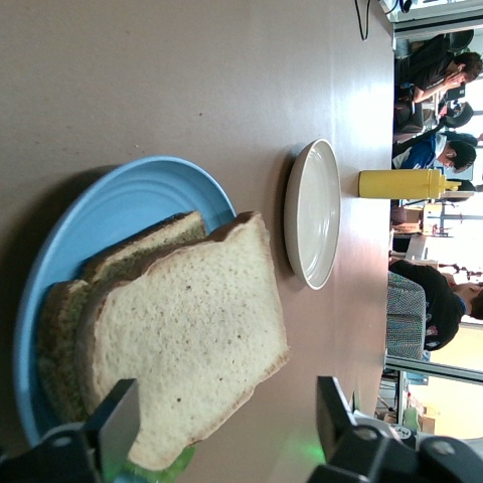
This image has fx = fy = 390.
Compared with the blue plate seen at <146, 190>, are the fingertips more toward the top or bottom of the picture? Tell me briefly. The fingertips are closer to the bottom edge than the blue plate seen at <146, 190>.
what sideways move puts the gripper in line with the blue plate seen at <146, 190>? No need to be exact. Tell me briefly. 58 mm to the left.
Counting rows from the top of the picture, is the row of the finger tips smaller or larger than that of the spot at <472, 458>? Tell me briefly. The row number is smaller for the finger tips.
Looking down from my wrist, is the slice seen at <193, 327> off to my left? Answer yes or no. Yes
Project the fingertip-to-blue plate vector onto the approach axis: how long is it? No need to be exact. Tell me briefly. 90 mm or so.
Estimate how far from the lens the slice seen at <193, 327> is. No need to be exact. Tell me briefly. 219 mm, roughly.
